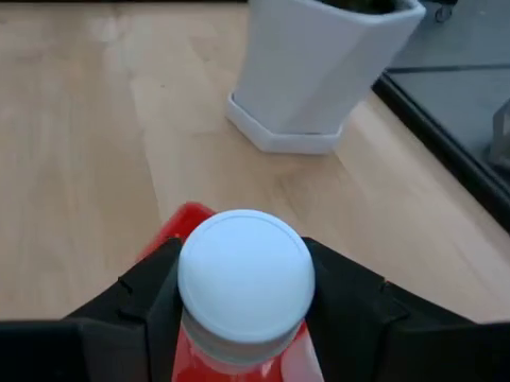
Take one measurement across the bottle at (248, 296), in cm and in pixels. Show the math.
Real size ≈ 3.1 cm
Edges: (181, 294), (311, 299)
Size in the image = √((311 - 181)² + (299 - 294)²) = 130 px
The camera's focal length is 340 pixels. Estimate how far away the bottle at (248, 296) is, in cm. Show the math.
Distance from the camera = focal length · real size / size in the image = 340 · 3.1 / 130 = 8.1 cm
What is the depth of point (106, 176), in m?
0.298
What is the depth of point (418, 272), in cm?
27.2
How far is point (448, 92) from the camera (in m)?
1.980
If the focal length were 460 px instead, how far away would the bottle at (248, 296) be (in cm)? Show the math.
Distance from the camera = focal length · real size / size in the image = 460 · 3.1 / 130 = 11.0 cm
